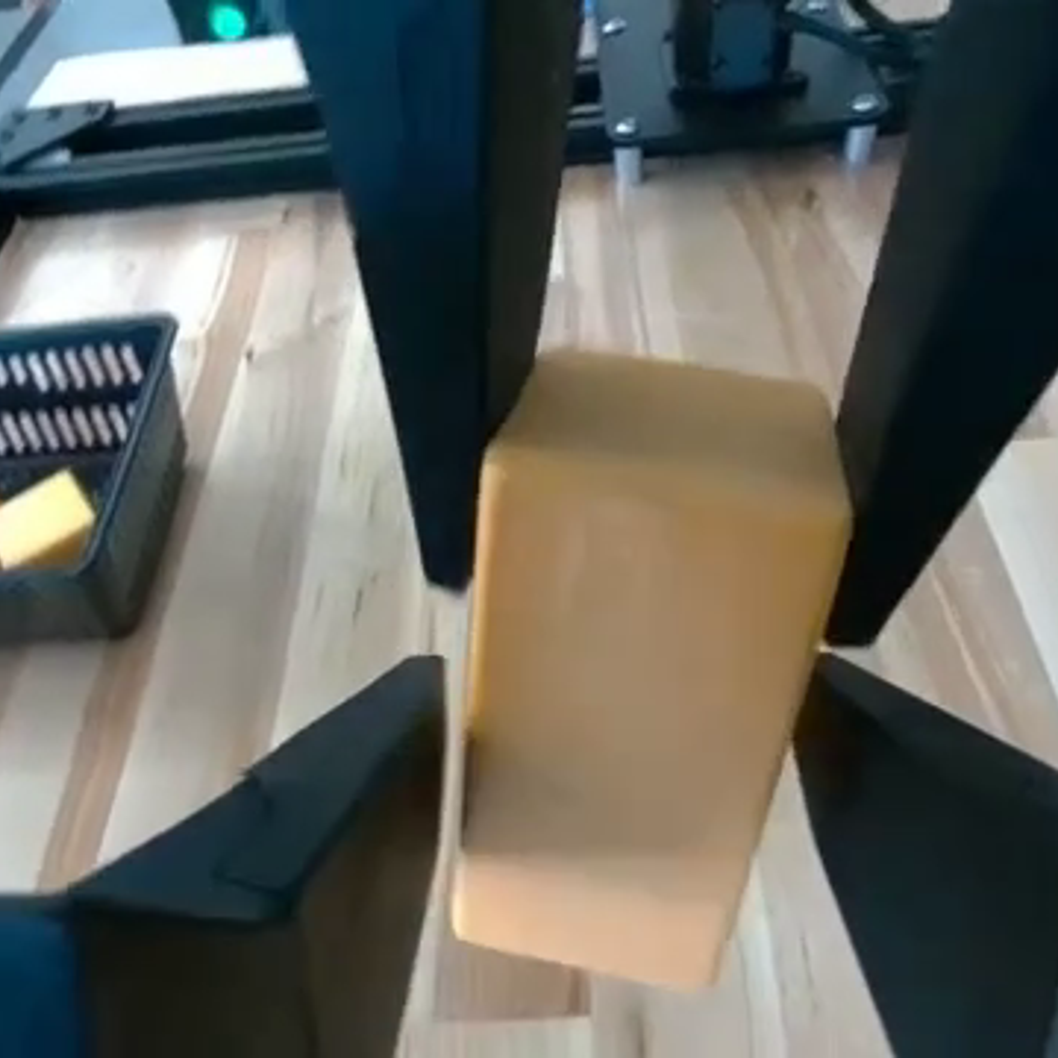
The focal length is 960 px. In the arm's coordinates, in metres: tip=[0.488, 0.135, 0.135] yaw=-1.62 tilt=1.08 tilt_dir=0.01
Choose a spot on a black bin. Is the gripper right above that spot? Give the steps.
Black bin: at (51, 398)
Where the gripper would land: (632, 703)
Error right in the image: about -0.200 m
Error up in the image: about 0.203 m
Image right, in the arm's axes = (cos(yaw), sin(yaw)) = (cos(-1.62), sin(-1.62)) = (-0.049, -0.999)
Image up, in the arm's axes = (-sin(yaw), cos(yaw)) = (0.999, -0.049)
Move = error right * image right + error up * image up = -0.200 * (-0.049, -0.999) + 0.203 * (0.999, -0.049) = (0.213, 0.190) m
Goal = tip + move = (0.488, 0.135) + (0.213, 0.190) = (0.701, 0.325) m
Distance to move = sqrt(0.213^2 + 0.190^2) = 0.285 m
Lined up (within 0.02 m)? 0.285 >= 0.02, so no
